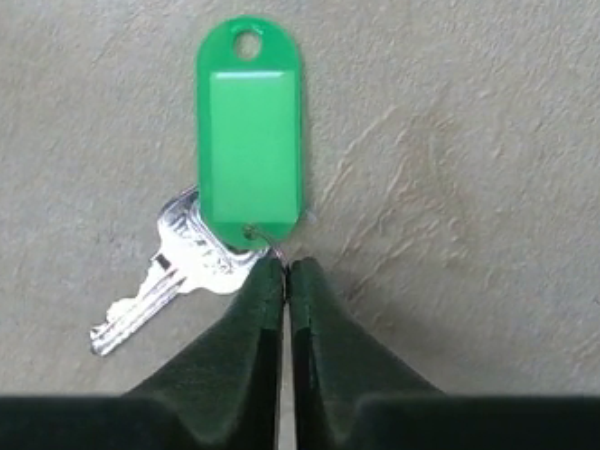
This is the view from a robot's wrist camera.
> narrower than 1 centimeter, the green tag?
No.
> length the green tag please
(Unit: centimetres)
Approximately 4.9 centimeters.
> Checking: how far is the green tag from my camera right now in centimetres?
Approximately 14.9 centimeters.
